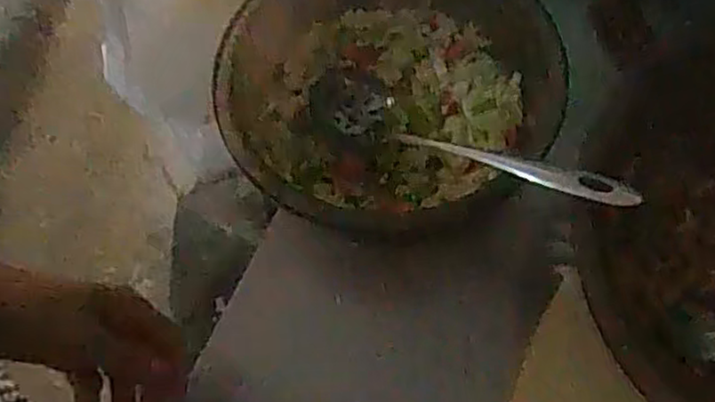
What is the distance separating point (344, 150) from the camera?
582 mm

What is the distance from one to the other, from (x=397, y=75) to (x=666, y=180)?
241 mm

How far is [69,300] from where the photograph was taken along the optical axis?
45.9 cm

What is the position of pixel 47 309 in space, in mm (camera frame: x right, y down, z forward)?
(-191, 66, 455)

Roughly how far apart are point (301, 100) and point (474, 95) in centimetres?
14.6

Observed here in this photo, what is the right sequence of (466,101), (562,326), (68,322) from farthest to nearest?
(466,101) → (562,326) → (68,322)

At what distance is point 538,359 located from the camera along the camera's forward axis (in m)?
0.510

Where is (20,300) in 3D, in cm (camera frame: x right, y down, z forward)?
(-20.5, 6.0, 44.9)

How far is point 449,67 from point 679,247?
0.236 meters

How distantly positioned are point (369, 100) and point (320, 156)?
0.064m

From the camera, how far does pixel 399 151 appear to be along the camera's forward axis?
0.565m

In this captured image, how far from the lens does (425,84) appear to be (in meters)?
0.578

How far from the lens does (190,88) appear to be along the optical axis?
1458 mm

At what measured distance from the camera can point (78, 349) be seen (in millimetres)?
467

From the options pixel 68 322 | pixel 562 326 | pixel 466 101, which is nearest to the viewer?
pixel 68 322

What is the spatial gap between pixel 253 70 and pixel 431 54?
0.497 feet

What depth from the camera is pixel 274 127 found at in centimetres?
58.6

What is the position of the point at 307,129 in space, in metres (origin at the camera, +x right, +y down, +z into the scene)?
(-0.042, -0.060, 0.587)

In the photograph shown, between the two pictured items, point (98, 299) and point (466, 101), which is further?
point (466, 101)

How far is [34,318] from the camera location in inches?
17.92

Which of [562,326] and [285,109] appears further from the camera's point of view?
[285,109]

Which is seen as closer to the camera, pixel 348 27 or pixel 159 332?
pixel 159 332
